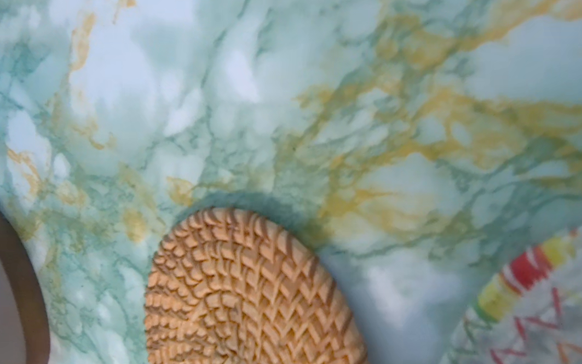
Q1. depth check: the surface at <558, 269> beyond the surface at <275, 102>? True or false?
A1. False.

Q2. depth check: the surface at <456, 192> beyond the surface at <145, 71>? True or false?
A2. False.

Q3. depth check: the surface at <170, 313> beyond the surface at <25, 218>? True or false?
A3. False.

